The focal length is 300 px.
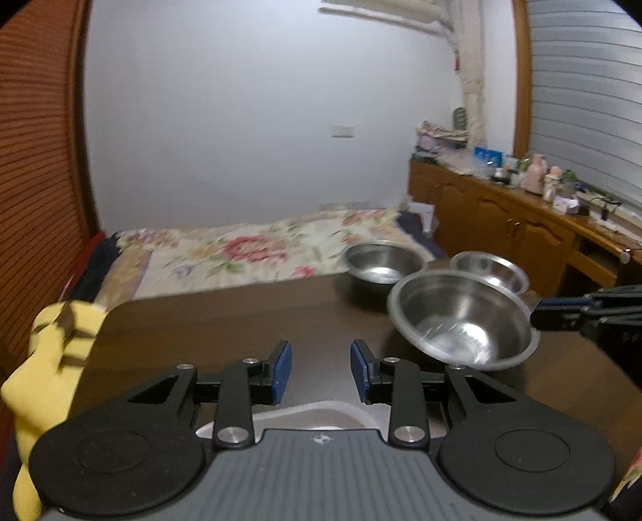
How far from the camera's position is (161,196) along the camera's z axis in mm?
1864

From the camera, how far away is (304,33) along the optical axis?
156.5cm

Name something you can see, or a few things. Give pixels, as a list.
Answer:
- yellow cloth (48, 360)

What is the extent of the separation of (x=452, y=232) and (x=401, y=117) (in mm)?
1006

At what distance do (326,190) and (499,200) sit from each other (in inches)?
49.70

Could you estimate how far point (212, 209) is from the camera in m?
2.02

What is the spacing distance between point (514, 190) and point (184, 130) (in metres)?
2.13

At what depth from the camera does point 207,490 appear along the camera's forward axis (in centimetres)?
4.2

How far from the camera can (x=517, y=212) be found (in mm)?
1290

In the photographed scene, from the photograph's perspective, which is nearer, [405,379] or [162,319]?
[405,379]

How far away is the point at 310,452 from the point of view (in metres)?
0.06

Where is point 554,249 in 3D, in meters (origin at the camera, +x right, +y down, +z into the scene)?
(1.077, -0.138, 1.091)

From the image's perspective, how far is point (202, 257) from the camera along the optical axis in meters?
1.11

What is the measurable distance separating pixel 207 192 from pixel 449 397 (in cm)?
216.9

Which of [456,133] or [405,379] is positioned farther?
[456,133]

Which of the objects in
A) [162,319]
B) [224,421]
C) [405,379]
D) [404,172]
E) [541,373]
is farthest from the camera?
[404,172]

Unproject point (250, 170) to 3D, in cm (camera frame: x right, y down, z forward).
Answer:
(-52.7, -76.8, 197.4)

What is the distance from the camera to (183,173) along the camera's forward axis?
1.84m
